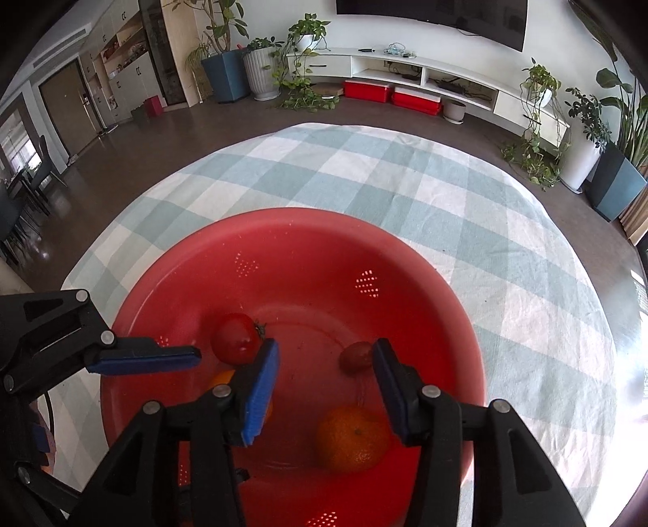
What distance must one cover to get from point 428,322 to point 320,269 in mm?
71

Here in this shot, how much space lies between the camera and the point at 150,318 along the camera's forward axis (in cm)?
12.0

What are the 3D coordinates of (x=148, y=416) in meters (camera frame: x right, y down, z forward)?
(-0.057, 0.043, 0.056)

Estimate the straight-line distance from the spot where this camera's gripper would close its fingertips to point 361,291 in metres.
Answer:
0.04

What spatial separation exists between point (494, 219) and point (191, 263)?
0.895 ft

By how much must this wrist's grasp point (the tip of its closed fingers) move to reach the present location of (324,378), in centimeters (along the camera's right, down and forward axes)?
(-0.2, 2.3, 1.4)

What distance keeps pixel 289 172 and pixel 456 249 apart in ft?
0.62

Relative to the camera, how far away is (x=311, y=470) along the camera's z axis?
0.11 m

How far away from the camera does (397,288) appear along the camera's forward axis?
0.13 metres

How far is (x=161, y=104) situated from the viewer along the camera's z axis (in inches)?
81.30

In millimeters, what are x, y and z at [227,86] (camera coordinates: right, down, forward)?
(-881, -1759, 1590)

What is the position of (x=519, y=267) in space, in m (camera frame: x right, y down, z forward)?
(0.179, -0.013, 0.177)

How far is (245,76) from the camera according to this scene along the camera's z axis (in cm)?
160.9

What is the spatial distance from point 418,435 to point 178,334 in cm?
14.5

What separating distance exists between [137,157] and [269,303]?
7.688 ft

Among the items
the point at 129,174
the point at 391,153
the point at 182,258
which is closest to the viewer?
the point at 182,258

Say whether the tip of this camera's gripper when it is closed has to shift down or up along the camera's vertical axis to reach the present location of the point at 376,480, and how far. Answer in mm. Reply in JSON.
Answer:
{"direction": "down", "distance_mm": 61}

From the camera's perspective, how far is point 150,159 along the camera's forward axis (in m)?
1.41

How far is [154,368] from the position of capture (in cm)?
9.2

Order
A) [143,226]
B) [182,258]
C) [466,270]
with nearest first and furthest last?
[182,258]
[466,270]
[143,226]

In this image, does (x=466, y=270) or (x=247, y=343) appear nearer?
(x=247, y=343)

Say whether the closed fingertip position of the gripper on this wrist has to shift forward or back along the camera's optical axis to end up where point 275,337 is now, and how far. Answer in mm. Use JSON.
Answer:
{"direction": "forward", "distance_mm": 28}

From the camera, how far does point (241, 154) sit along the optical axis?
0.28 metres

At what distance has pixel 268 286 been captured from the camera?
0.534 ft

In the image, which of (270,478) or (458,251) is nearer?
(270,478)

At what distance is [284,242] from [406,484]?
144 millimetres

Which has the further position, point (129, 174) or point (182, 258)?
point (129, 174)
